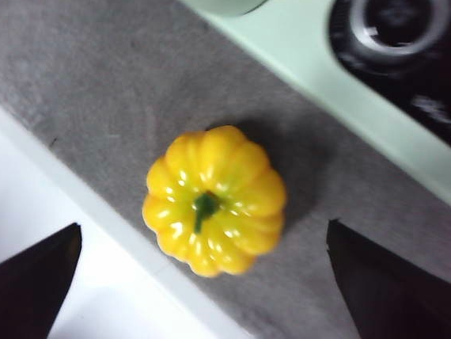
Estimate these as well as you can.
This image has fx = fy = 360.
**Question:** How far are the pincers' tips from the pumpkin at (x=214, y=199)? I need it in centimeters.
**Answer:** 6

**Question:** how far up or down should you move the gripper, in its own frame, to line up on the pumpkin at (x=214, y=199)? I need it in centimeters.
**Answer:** 2 down

